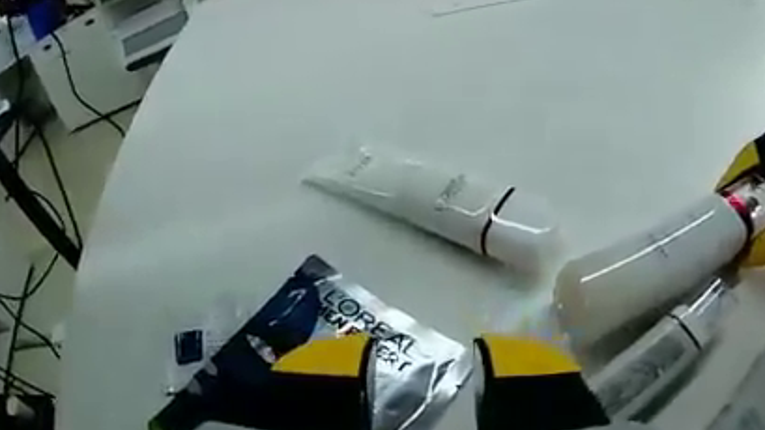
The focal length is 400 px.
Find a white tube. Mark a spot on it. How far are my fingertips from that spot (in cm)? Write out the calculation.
Where the fingertips would meet: at (401, 314), depth: about 12.4 cm
White tube: at (504, 225), depth: about 21.0 cm
Forward = object depth - fingertip depth = 21.0 - 12.4 = 8.6 cm
Right of the fingertips: about 5.5 cm
Down from the fingertips: about -1.6 cm
Straight-line distance = sqrt(forward^2 + right^2 + down^2) = sqrt(8.6^2 + 5.5^2 + (-1.6)^2) = 10.3 cm
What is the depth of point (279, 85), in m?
0.431
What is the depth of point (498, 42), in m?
0.436
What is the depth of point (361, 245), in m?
0.248
